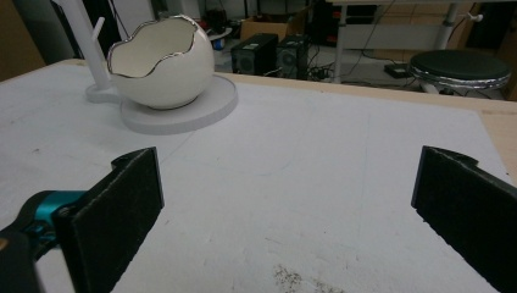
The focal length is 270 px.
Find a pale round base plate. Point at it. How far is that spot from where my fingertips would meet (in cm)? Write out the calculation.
Where the fingertips would meet: pixel (279, 161), depth ≈ 11.2 cm
Pale round base plate: pixel (149, 121), depth ≈ 33.2 cm
Forward = object depth - fingertip depth = 33.2 - 11.2 = 22.0 cm
Right of the fingertips ≈ -14.5 cm
Down from the fingertips ≈ -3.7 cm
Total distance = √(forward² + right² + down²) = √(22.0² + (-14.5)² + (-3.7)²) = 26.6 cm
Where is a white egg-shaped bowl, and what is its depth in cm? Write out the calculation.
Position in the image: (160, 62)
Edge pixels: (111, 76), (212, 53)
Span in the image = √((212 - 111)² + (76 - 53)²) = 104 px
Physical span ≈ 12.2 cm
Depth = focal length × physical span / span in the image = 270 × 12.2 / 104 = 31.7 cm
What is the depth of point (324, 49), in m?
2.808
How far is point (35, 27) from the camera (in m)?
2.052
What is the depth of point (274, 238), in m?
0.202
